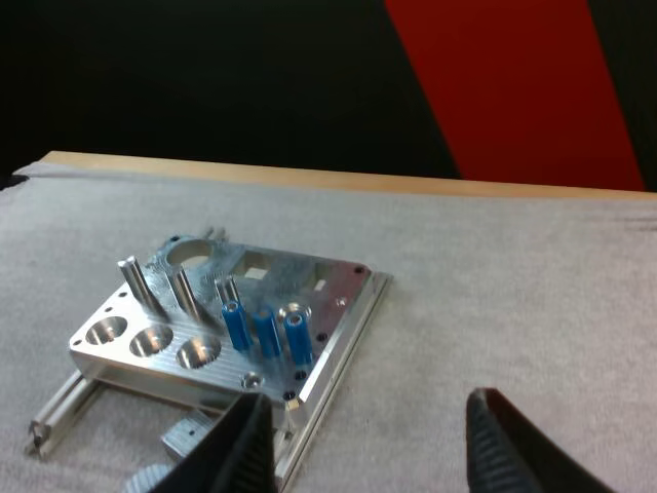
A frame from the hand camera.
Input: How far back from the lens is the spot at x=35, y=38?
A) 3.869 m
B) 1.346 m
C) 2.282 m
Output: B)
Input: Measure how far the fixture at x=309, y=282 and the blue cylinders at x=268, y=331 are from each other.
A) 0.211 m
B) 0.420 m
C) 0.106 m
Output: C)
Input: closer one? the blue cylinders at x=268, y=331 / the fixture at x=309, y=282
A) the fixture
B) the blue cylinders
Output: B)
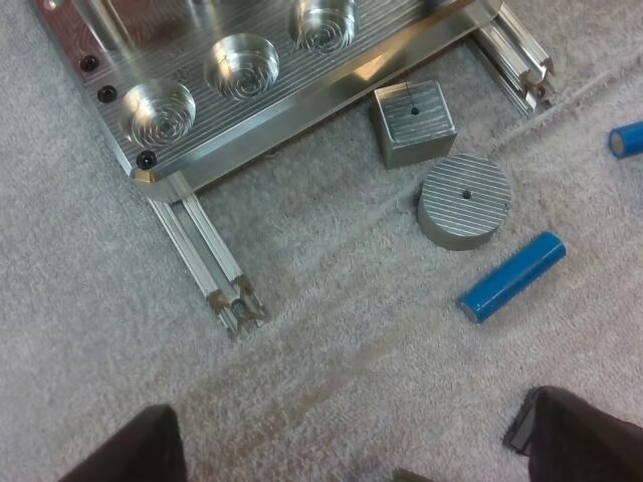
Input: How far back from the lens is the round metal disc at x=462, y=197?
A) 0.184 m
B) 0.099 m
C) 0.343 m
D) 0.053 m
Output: C)
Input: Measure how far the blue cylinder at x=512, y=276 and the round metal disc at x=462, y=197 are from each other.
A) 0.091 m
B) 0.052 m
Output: B)
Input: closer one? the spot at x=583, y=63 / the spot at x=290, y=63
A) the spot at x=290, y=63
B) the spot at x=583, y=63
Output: A)
